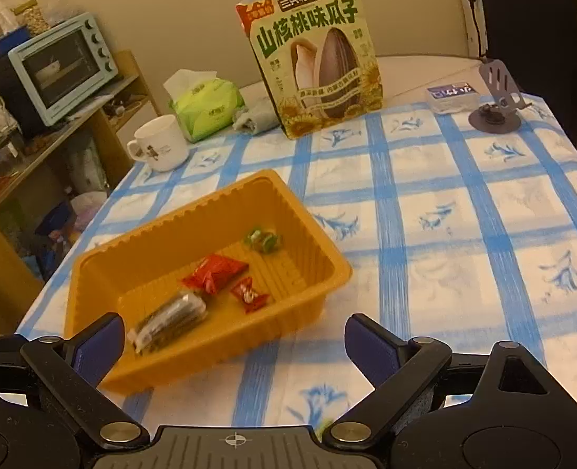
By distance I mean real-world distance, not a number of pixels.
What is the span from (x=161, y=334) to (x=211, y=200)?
0.552 feet

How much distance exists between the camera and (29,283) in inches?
35.17

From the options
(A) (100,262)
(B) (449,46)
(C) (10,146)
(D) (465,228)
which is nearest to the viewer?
(D) (465,228)

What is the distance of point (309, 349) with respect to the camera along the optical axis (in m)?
0.34

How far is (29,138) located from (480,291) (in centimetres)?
132.8

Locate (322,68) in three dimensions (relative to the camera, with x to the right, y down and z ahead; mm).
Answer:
(59, -261, 584)

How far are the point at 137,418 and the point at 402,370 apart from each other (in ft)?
1.06

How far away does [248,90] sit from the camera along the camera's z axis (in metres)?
0.91

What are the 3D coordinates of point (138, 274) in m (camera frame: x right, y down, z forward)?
(-0.183, 0.051, 0.459)

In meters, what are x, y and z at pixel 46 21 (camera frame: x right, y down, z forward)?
(-0.816, -0.746, 1.026)

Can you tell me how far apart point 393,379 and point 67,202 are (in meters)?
1.41

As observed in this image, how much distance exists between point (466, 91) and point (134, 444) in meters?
0.66

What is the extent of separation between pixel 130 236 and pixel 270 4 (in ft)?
1.25

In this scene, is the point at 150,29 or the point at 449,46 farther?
the point at 150,29

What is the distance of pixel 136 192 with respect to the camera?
0.67 meters

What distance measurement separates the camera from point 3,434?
4.5 centimetres

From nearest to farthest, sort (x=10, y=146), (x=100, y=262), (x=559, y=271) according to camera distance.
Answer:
(x=559, y=271)
(x=100, y=262)
(x=10, y=146)

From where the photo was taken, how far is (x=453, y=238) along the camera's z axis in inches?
15.47

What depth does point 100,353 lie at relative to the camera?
0.330 ft

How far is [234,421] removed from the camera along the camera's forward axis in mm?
302

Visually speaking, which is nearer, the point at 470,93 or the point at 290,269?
the point at 290,269

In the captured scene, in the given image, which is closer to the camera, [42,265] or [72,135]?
[42,265]

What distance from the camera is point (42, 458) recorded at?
0.141 ft
